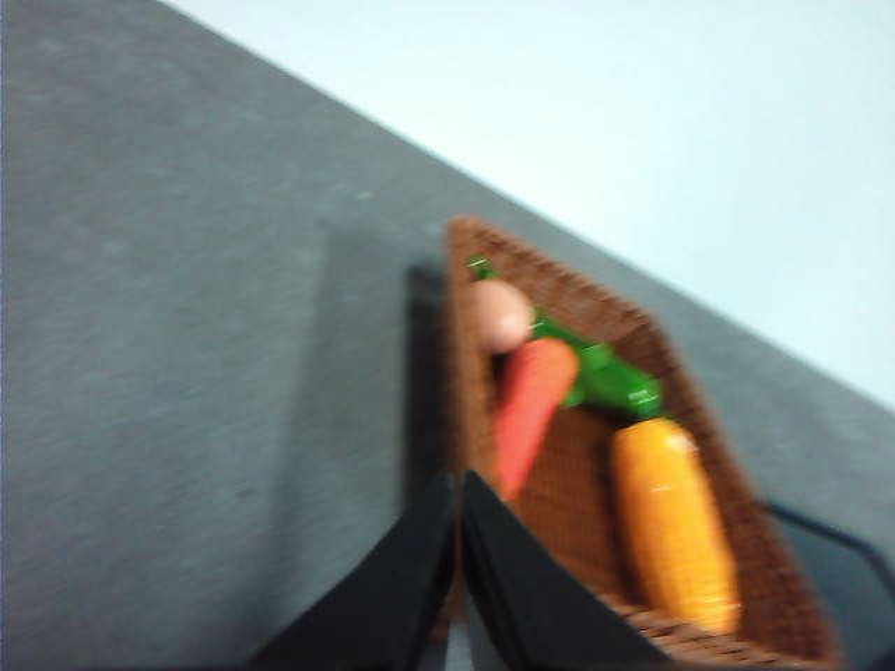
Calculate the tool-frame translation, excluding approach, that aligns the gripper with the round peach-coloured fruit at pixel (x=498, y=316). 2.4 cm to the right / 5.7 cm down
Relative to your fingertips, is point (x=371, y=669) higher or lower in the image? lower
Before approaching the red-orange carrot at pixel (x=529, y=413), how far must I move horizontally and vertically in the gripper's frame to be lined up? 3.6 cm to the right / 8.3 cm down
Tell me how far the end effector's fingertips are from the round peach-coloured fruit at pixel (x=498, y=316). 27.9 cm
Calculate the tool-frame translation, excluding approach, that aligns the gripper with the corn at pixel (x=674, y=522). 10.6 cm to the right / 12.6 cm down
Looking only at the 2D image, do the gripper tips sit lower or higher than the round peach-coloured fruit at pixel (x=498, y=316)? lower
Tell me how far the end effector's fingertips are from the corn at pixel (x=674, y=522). 22.8 cm
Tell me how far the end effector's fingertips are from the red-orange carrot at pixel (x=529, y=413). 21.2 cm
